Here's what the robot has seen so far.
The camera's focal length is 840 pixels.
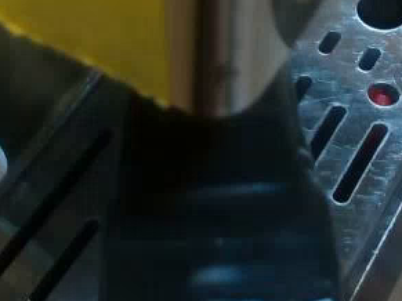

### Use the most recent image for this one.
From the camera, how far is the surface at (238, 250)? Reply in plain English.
Estimated at 8.9 cm.

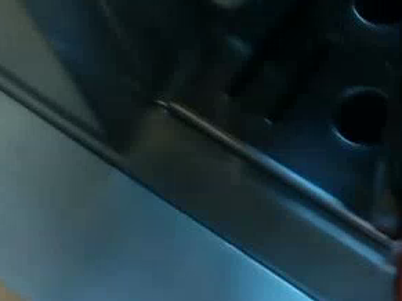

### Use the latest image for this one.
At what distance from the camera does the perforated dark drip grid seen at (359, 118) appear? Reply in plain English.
About 25.2 cm from the camera.

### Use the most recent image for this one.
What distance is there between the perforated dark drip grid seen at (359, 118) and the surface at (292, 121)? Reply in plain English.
It comes to 2.0 cm.

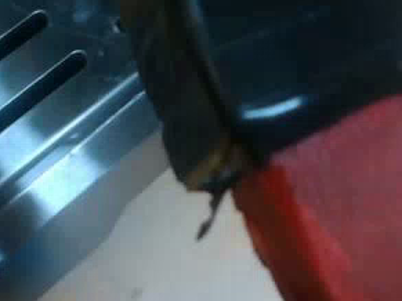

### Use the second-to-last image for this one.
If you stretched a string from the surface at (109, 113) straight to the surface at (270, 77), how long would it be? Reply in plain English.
Close to 5.1 cm.

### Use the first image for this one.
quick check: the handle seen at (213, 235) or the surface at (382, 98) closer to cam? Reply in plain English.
It's the handle seen at (213, 235).

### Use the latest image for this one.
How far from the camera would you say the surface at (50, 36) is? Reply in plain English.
Around 23.1 cm.

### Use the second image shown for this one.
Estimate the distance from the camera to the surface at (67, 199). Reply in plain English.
The depth is 26.4 cm.

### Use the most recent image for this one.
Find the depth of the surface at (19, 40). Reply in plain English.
Looks like 23.1 cm.

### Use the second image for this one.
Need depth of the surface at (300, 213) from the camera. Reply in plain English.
It's about 24.5 cm away.

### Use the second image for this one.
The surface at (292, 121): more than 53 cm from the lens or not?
no

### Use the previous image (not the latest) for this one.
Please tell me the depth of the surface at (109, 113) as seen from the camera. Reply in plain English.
The camera is 25.2 cm from the surface at (109, 113).

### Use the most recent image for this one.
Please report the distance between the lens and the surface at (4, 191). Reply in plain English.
Around 21.7 cm.

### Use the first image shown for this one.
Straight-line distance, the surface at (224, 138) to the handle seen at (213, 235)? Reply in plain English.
roughly 1.3 cm

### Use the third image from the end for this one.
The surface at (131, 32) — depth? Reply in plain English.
The surface at (131, 32) sits about 7.5 cm away.

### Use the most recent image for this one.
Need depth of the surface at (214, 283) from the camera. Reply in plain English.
It's 27.6 cm away.

